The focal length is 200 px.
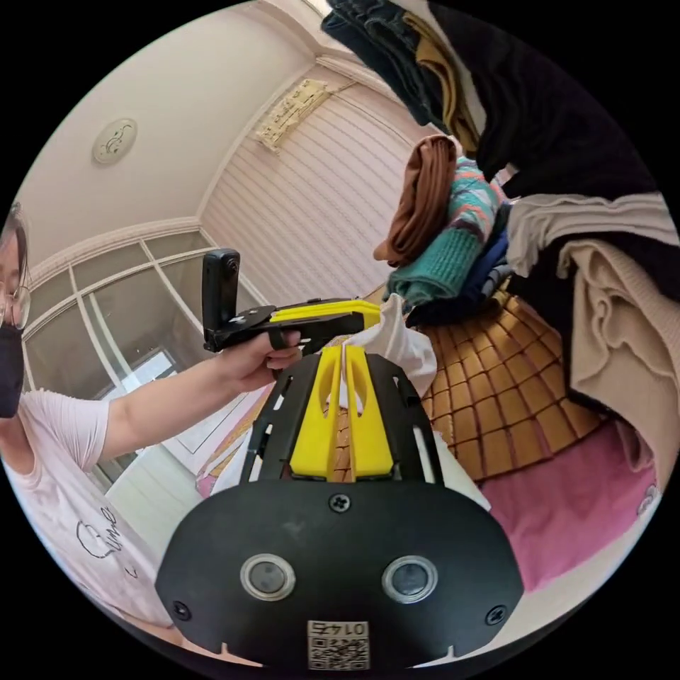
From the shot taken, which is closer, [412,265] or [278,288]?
[412,265]

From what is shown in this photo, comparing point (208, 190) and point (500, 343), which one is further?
point (208, 190)

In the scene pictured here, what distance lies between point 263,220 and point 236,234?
0.482 metres

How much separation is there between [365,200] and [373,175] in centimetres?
26.0

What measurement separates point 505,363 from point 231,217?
9.529 ft

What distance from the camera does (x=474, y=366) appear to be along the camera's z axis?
0.236m

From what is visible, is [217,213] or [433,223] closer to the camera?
[433,223]

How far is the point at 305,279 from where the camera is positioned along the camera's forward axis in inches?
84.65

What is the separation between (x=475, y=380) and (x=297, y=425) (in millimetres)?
240

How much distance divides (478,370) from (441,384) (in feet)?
0.190

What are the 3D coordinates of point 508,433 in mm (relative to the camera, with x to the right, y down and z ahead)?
(159, 81, 137)

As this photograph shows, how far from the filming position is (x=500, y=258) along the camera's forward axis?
267 mm

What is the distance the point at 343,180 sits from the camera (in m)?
1.493

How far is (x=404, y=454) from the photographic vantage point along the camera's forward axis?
0.060 m

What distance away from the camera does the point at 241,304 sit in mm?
2451

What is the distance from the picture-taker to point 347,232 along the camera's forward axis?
1.756 m

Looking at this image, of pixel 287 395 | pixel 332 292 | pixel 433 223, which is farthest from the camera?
pixel 332 292

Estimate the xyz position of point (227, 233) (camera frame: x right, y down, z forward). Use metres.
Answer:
(-1.469, -1.487, 2.117)

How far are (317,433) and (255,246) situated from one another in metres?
2.601

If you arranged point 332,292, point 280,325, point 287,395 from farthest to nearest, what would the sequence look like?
point 332,292, point 280,325, point 287,395

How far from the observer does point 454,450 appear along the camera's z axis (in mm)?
167

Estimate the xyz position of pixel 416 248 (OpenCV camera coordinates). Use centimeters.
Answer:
(12.4, -16.0, 28.6)

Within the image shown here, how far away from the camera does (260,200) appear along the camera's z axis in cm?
179.3
